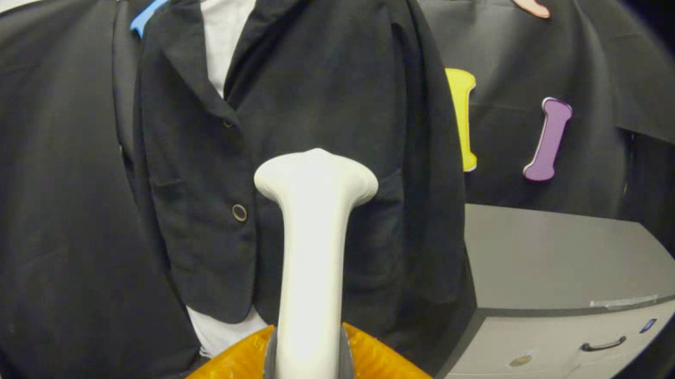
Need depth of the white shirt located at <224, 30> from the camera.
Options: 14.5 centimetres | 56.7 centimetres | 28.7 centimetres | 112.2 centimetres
28.7 centimetres
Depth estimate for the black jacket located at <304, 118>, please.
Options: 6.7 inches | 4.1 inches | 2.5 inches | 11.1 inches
11.1 inches
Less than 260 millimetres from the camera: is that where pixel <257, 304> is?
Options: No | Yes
No
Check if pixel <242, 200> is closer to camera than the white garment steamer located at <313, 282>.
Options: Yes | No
No
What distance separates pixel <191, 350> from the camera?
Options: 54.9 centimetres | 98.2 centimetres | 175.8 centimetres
98.2 centimetres
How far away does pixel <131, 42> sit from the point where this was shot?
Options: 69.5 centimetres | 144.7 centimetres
69.5 centimetres
